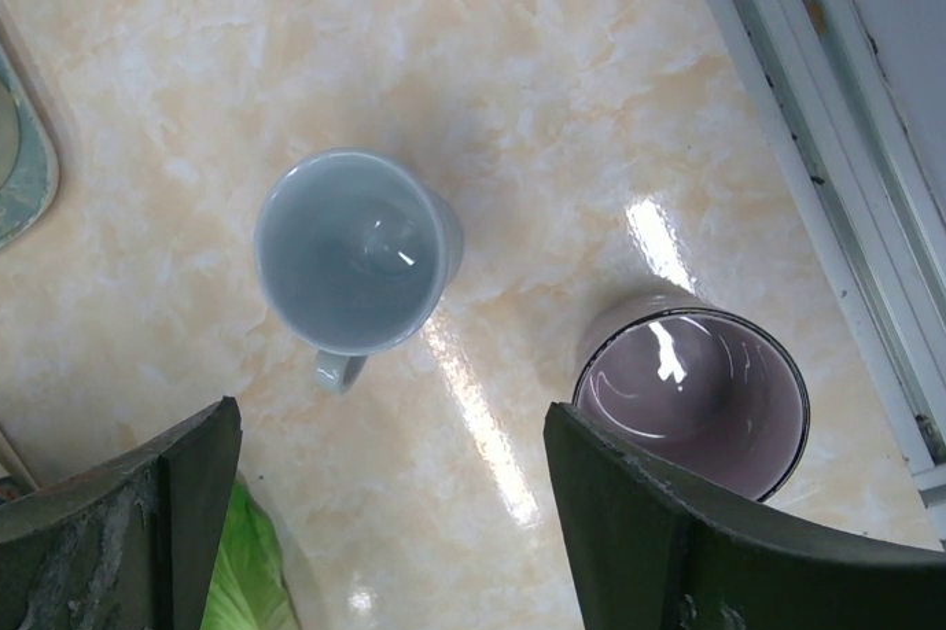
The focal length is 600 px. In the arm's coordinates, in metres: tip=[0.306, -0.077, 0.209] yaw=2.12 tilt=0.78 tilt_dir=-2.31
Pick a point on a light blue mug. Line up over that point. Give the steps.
Light blue mug: pixel (357, 254)
Where the gripper would land: (488, 328)
Error right in the picture ≈ -0.069 m
Error up in the picture ≈ 0.041 m
Picture right, in the arm's axes = (cos(yaw), sin(yaw)) = (cos(2.12), sin(2.12)) = (-0.522, 0.853)
Picture up, in the arm's axes = (-sin(yaw), cos(yaw)) = (-0.853, -0.522)
Move = error right × picture right + error up × picture up = -0.069 × (-0.522, 0.853) + 0.041 × (-0.853, -0.522) = (0.001, -0.080) m
New position = tip + move = (0.306, -0.077) + (0.001, -0.080) = (0.307, -0.157) m
Length of the move = √(0.001² + (-0.080)²) = 0.080 m
Lined up before moving (within 0.02 m)? 0.080 ≥ 0.02, so no
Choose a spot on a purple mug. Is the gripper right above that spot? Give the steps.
Purple mug: pixel (694, 398)
Where the gripper would land: (488, 328)
Error right in the picture ≈ 0.109 m
Error up in the picture ≈ -0.033 m
Picture right, in the arm's axes = (cos(yaw), sin(yaw)) = (cos(2.12), sin(2.12)) = (-0.522, 0.853)
Picture up, in the arm's axes = (-sin(yaw), cos(yaw)) = (-0.853, -0.522)
Move = error right × picture right + error up × picture up = 0.109 × (-0.522, 0.853) + (-0.033) × (-0.853, -0.522) = (-0.029, 0.110) m
New position = tip + move = (0.306, -0.077) + (-0.029, 0.110) = (0.277, 0.033) m
Length of the move = √((-0.029)² + 0.110²) = 0.114 m
Lined up (within 0.02 m)? 0.114 ≥ 0.02, so no
